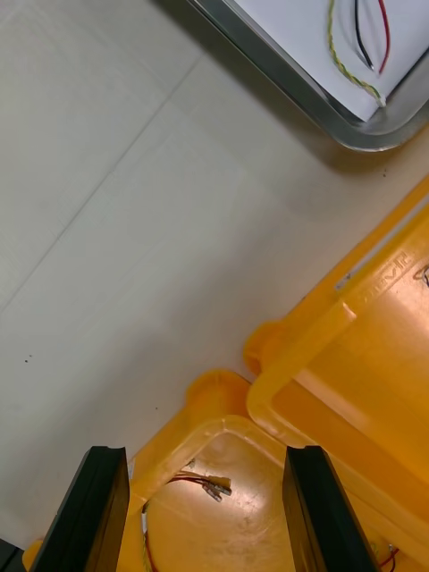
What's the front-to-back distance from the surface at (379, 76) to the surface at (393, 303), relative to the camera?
~4.9 centimeters
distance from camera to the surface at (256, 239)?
~25.1 centimeters
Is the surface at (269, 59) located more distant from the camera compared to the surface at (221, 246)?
no
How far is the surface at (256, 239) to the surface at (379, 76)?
~12.7 centimeters
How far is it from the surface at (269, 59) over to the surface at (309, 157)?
~6.4 centimeters
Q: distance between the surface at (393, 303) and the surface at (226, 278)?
~12.9 centimeters
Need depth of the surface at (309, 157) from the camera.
~23.4 centimeters
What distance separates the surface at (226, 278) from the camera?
~25.9 centimeters
